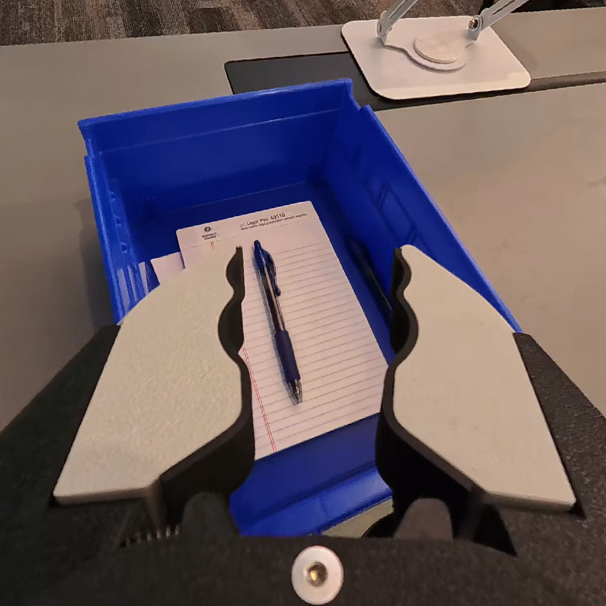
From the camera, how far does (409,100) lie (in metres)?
0.499

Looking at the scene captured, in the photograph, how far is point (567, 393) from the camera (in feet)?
0.256

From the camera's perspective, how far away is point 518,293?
0.381 meters

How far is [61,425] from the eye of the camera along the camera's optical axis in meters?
0.074

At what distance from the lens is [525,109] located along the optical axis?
1.658 feet

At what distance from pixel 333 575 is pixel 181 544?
0.019 meters

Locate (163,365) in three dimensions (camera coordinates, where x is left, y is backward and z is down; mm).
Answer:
(26, -84, 11)

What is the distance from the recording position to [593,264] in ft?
1.316

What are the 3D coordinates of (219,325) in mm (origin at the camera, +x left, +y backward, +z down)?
(17, -94, 4)

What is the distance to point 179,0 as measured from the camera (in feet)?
5.969

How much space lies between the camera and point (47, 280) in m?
0.355

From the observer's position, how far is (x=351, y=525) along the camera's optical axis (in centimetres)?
28.9

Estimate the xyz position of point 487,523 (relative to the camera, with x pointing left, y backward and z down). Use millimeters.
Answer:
(-27, -63, 32)
